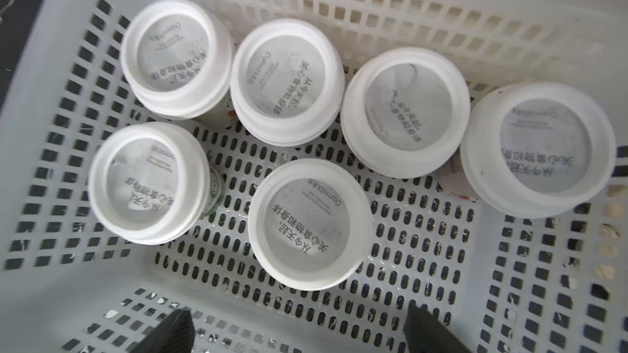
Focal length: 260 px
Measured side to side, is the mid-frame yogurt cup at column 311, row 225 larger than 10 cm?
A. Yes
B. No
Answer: B.
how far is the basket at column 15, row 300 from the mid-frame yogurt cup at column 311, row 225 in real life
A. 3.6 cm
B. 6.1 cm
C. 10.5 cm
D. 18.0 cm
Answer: D.
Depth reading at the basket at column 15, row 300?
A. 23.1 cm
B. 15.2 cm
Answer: B.
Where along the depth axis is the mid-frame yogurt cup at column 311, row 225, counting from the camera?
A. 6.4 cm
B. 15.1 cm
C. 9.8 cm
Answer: B.
